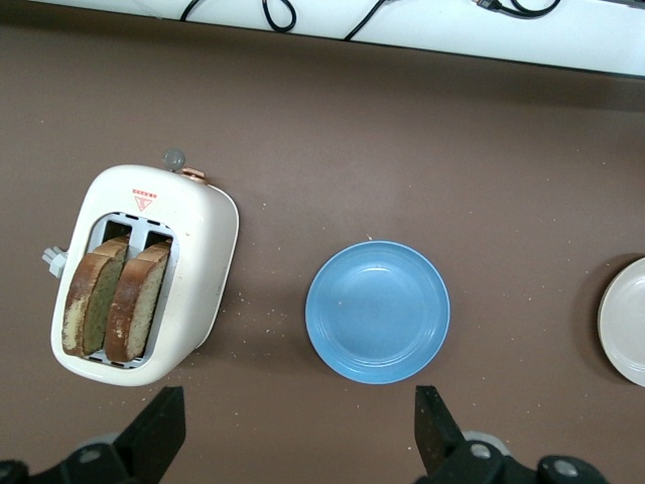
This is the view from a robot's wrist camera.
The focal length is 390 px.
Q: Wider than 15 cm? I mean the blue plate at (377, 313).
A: yes
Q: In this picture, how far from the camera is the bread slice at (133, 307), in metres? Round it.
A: 0.33 m
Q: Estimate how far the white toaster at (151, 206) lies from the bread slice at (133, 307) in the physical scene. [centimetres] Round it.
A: 10 cm
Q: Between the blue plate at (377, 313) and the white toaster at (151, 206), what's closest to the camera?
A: the white toaster
